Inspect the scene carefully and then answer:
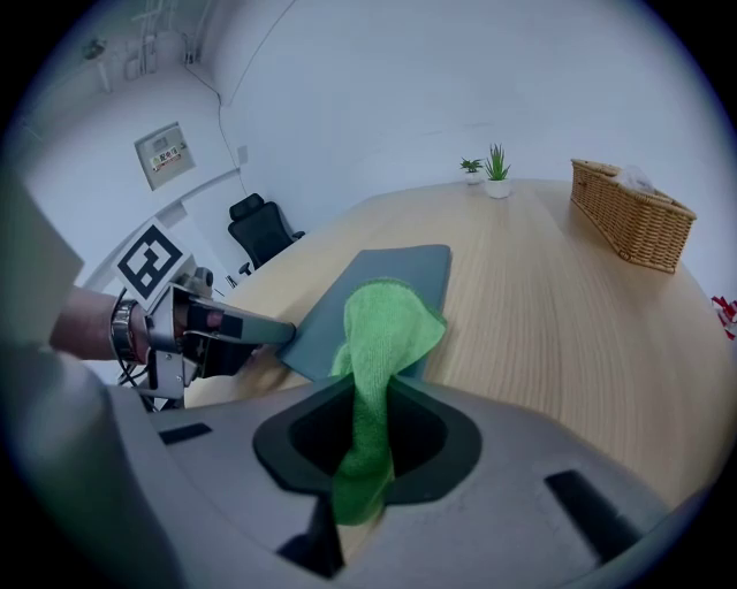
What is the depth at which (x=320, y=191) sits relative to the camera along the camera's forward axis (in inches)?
44.52

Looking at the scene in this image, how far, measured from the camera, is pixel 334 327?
182 millimetres

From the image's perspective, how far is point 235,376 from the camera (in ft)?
0.600

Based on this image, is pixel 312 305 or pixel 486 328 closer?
pixel 486 328

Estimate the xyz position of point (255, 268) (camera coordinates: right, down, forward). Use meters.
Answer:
(-1.132, -0.194, 1.516)

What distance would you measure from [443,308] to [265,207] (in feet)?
6.256

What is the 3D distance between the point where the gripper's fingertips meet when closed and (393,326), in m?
0.037

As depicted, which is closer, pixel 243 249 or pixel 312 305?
pixel 312 305

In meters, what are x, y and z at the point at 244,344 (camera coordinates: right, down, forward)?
(-0.131, 0.059, 0.153)

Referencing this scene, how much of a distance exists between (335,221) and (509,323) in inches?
26.33

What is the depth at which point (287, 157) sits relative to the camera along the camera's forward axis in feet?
3.489

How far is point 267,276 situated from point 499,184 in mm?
648

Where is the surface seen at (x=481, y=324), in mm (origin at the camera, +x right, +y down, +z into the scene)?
(101, 33, 138)

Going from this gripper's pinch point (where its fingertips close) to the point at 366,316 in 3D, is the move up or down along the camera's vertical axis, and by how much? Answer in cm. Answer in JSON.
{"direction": "up", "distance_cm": 3.5}

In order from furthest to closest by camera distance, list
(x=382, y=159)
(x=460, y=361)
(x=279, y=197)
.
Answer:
(x=279, y=197) → (x=382, y=159) → (x=460, y=361)

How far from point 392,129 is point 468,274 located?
84.2 cm

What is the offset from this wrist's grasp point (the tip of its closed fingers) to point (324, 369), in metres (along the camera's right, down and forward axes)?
(-0.034, 0.020, 0.037)

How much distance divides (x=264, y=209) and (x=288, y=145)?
721 millimetres

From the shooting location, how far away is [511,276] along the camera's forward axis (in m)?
0.164

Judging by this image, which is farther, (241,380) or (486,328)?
(241,380)

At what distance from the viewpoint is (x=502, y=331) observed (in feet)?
0.411

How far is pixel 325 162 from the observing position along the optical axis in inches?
37.16

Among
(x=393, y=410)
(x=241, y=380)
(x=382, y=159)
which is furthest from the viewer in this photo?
(x=382, y=159)

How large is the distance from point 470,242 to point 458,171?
602mm

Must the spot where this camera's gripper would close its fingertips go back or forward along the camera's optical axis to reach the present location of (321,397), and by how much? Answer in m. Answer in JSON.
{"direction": "back", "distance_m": 0.038}

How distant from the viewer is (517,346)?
11.0 cm

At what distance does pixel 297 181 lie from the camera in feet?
3.870
